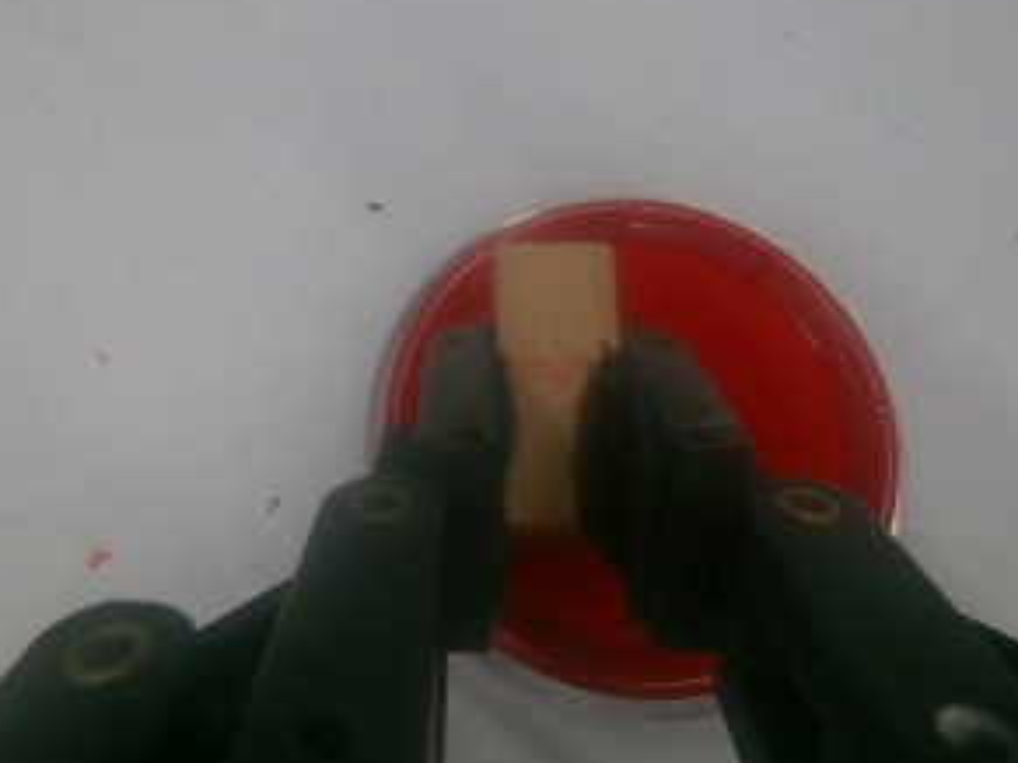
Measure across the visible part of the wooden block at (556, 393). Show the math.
Real span: about 3.6 cm
Opposite edges: (556, 243), (556, 530)
Span in pixels = 530 - 243 = 287 px
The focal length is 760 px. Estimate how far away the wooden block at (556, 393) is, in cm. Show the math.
Distance = focal length * real span / span in pixels = 760 * 3.6 / 287 = 9.5 cm
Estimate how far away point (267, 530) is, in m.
0.121
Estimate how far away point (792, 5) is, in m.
0.158
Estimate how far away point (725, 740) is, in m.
0.110
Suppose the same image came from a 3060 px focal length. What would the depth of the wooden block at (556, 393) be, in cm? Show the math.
Distance = focal length * real span / span in pixels = 3060 * 3.6 / 287 = 38.4 cm
